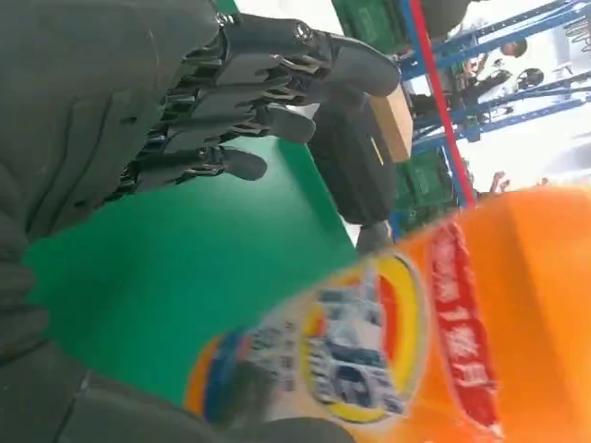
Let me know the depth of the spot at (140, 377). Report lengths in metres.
I'd estimate 0.361 meters.

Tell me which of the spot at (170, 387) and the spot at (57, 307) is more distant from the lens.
The spot at (170, 387), by depth.

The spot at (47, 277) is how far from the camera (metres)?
It's roughly 0.315 meters from the lens.

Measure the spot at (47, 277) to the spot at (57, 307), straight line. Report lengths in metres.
Around 0.025 meters, point to point.

